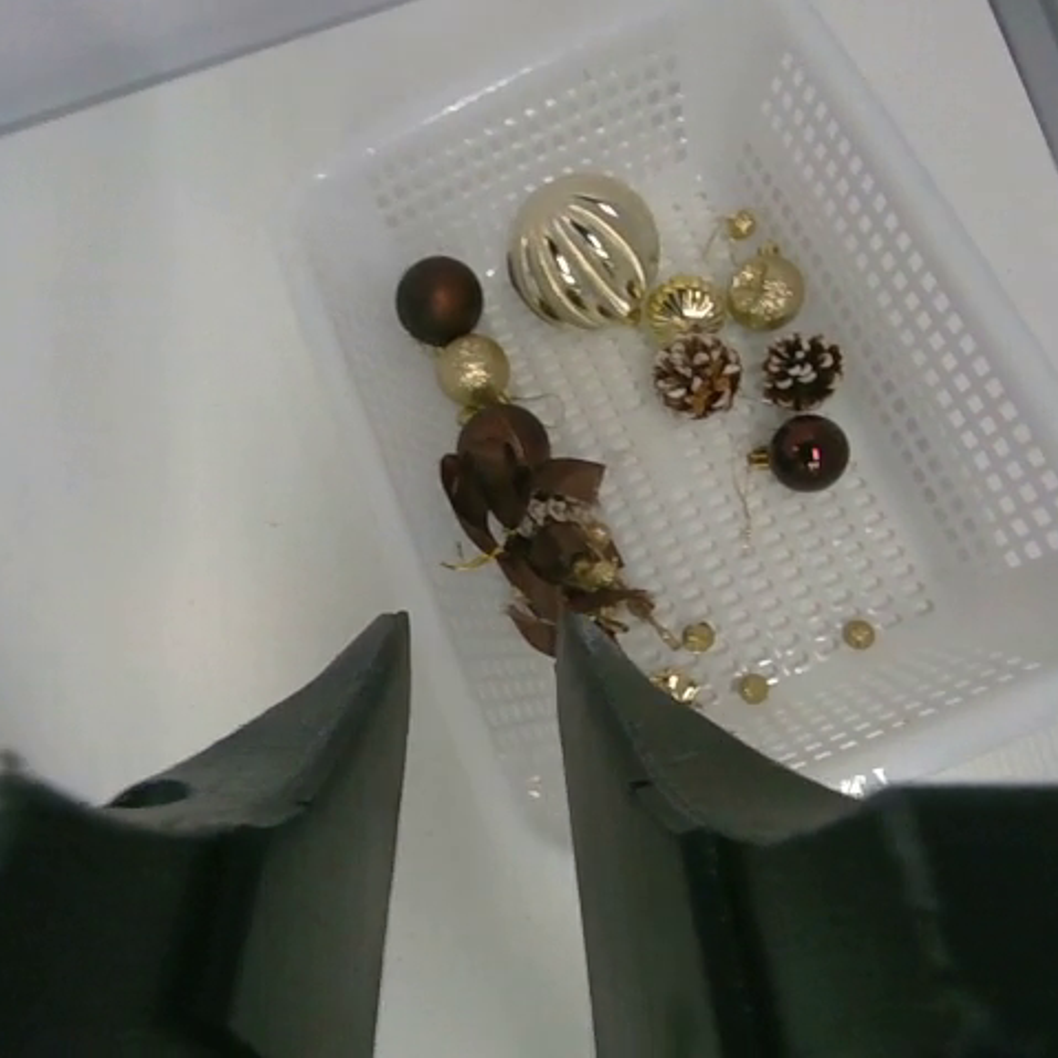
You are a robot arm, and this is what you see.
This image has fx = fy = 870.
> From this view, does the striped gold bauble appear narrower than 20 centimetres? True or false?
true
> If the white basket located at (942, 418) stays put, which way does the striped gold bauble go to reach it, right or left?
right
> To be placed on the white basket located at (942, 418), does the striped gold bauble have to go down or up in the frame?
down
